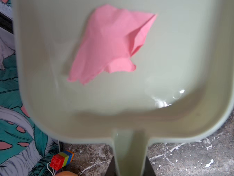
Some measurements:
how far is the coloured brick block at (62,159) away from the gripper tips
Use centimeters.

~38.7 cm

